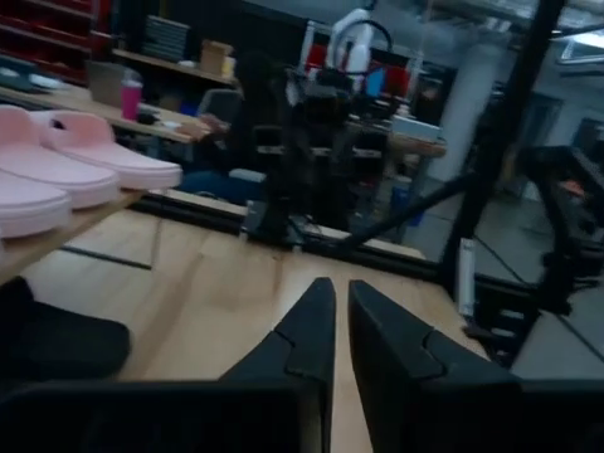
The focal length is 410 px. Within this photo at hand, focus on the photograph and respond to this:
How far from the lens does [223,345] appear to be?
48.8 centimetres

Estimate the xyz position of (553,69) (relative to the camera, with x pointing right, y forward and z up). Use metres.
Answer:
(2.878, 4.620, 1.796)

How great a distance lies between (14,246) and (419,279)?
2.295 feet

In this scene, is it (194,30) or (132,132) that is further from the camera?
(194,30)

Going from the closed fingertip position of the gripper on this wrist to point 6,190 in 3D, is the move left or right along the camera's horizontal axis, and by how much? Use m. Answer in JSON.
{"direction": "left", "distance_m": 0.245}

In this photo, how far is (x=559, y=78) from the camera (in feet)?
15.120

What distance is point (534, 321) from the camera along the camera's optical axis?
831mm

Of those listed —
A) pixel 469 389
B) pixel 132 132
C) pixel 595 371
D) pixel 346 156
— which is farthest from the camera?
pixel 595 371

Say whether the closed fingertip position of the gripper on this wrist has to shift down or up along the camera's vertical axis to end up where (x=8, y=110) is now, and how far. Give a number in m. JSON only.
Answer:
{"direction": "up", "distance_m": 0.141}

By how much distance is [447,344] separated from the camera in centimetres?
6.9

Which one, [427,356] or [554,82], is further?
[554,82]

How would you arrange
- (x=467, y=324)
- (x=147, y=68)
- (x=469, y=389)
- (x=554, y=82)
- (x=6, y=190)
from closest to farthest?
(x=469, y=389), (x=6, y=190), (x=467, y=324), (x=147, y=68), (x=554, y=82)

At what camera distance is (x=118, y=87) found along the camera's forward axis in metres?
2.190

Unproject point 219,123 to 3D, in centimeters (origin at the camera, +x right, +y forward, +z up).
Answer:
(-49.5, 245.6, 61.6)

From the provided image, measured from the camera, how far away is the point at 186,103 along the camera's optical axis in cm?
422.8

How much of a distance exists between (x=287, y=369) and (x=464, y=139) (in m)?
5.111

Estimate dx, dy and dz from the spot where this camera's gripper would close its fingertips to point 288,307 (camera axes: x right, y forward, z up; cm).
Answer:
(-3.0, 49.5, -10.0)

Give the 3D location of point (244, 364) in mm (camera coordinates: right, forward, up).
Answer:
(-9, 63, -21)

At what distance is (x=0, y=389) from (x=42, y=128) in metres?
0.278

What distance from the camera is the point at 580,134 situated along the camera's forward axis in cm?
459.7

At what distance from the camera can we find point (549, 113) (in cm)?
467.4

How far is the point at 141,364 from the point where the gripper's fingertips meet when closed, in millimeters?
386

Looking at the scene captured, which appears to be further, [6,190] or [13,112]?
[13,112]

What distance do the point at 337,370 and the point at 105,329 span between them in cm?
26.8

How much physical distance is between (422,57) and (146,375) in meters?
5.040

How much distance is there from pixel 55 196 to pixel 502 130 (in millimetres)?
691

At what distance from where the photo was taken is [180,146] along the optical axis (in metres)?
2.397
